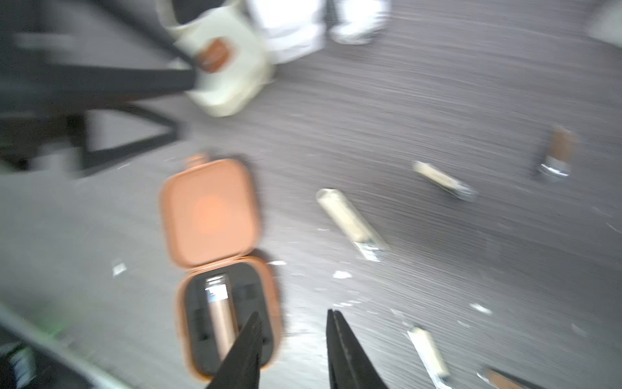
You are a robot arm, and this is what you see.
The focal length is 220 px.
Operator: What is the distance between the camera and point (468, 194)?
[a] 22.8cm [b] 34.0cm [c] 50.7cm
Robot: [a] 22.8cm
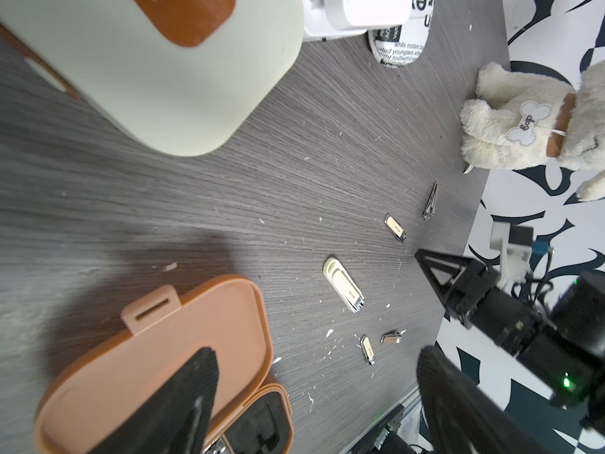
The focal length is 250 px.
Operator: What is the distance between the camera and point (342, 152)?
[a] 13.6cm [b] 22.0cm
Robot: [b] 22.0cm
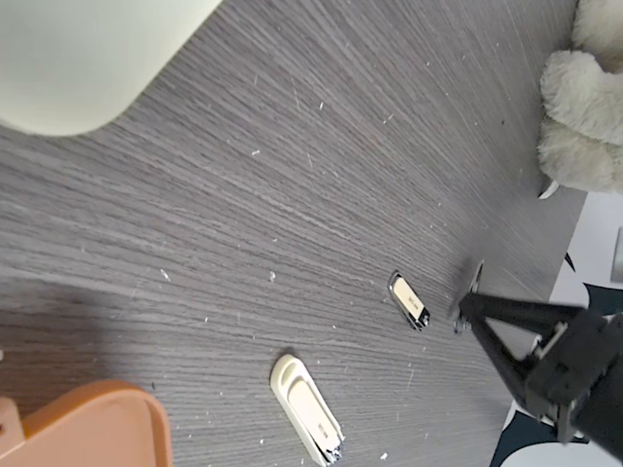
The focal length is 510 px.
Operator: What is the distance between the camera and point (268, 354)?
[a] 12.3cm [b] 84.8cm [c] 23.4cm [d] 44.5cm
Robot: [c] 23.4cm
